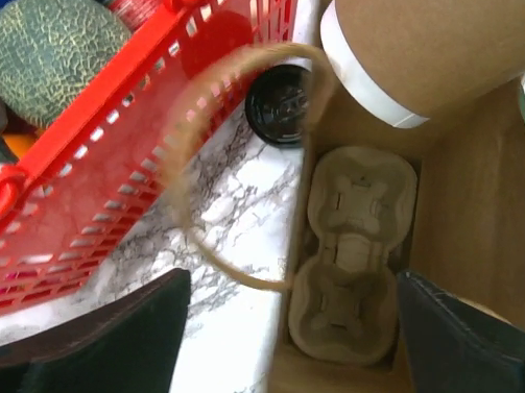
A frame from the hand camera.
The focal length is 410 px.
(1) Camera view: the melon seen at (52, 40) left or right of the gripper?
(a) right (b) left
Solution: b
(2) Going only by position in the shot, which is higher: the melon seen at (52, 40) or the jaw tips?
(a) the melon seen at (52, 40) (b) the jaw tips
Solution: a
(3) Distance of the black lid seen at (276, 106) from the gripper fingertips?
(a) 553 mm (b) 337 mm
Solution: b
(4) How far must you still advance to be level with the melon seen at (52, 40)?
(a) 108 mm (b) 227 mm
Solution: b
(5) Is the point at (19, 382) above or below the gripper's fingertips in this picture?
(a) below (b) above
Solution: a
